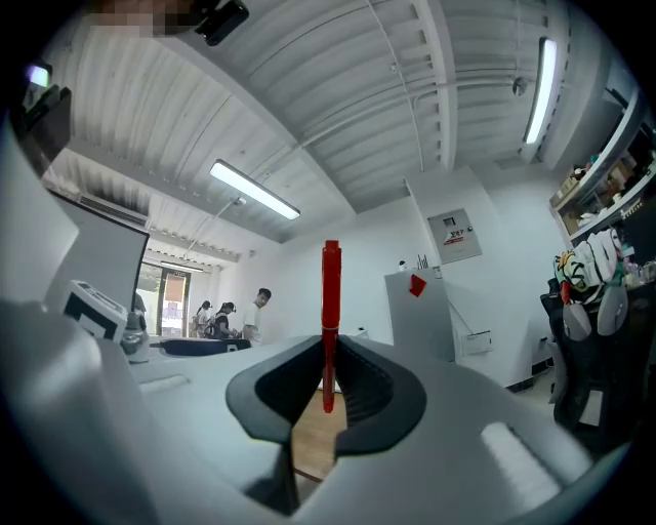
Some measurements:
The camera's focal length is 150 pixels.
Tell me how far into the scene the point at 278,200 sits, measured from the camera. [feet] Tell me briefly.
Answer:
5.4 ft, roughly.
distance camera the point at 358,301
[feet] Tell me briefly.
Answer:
6.6 ft.
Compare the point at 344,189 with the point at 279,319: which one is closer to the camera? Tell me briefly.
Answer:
The point at 344,189 is closer to the camera.
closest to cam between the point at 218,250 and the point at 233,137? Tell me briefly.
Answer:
The point at 233,137, I think.
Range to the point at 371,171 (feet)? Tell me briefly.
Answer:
Estimated at 5.9 ft.
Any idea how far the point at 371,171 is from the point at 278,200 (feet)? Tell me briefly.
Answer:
Best guess: 4.0 ft.
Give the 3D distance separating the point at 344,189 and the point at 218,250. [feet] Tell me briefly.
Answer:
Around 11.5 ft.
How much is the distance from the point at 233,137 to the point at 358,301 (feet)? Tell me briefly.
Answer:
Somewhere around 7.8 ft.
